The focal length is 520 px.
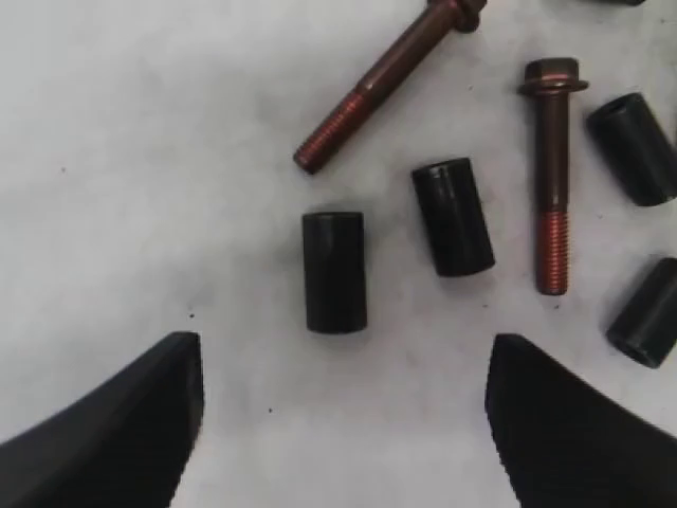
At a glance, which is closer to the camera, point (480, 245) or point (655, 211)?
point (480, 245)

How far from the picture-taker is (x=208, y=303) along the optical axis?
0.494 feet

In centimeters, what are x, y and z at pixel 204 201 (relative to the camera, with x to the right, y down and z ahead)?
(-3.8, -0.8, 14.9)

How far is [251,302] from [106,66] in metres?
0.076

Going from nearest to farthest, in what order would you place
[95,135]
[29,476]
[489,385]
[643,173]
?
[29,476] < [489,385] < [95,135] < [643,173]

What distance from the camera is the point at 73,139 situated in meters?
0.141

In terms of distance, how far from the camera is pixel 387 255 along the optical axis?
0.162 meters

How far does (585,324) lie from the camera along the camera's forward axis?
17.7cm

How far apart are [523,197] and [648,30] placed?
73 millimetres

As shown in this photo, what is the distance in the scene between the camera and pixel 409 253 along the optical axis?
0.163m

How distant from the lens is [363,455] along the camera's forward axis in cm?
16.3

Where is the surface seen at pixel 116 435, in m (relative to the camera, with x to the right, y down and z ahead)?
(-0.033, 0.030, 0.078)

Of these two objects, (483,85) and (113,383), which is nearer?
(113,383)

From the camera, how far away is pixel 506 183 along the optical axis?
6.65 inches

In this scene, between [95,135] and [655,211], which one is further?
[655,211]

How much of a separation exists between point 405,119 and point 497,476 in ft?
0.394

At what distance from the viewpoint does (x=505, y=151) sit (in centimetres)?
16.8

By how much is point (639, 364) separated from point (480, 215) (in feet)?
0.279

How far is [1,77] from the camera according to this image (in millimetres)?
137

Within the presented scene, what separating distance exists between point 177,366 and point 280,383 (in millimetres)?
59

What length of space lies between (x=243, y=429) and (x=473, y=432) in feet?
0.241

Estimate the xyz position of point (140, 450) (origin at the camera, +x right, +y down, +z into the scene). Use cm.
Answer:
(-3.3, 3.6, 8.8)

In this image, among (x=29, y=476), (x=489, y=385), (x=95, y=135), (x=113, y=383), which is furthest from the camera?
(x=95, y=135)
